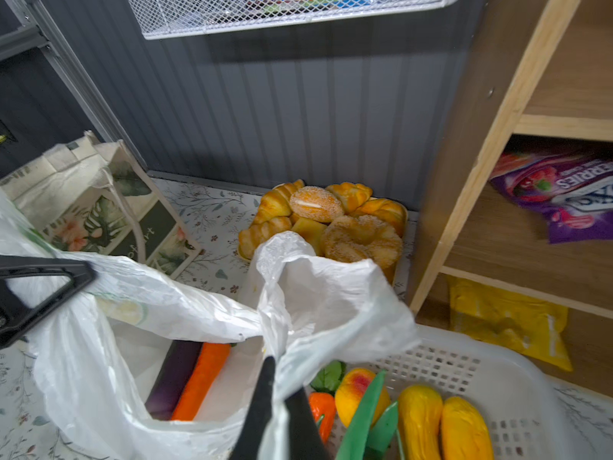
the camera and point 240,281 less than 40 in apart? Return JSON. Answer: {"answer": true}
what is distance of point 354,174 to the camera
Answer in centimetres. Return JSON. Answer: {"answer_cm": 56.0}
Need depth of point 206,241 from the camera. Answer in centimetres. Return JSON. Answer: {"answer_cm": 56.6}
